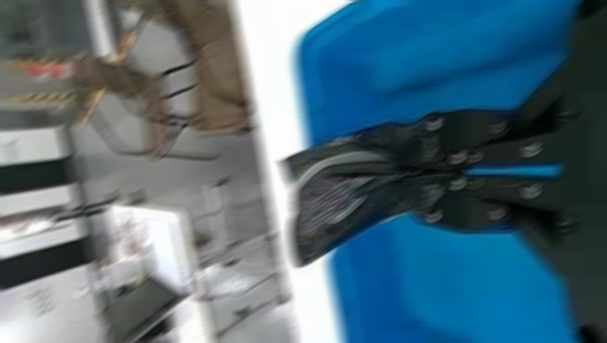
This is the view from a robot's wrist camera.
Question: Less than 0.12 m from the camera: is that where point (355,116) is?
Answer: No.

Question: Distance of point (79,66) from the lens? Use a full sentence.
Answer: From the look of it, point (79,66) is 1.62 m from the camera.

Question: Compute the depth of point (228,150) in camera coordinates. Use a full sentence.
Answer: From where the picture was taken, point (228,150) is about 2.05 m away.

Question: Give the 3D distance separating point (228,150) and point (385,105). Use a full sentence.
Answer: From point (228,150) to point (385,105) it is 1.84 m.

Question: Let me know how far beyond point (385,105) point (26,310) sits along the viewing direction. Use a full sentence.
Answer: Point (26,310) is farther from the camera than point (385,105) by 5.54 m.

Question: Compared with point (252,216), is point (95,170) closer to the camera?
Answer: No.

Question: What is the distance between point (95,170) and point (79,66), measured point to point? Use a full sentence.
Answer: The distance separating point (95,170) and point (79,66) is roughly 4.94 m.

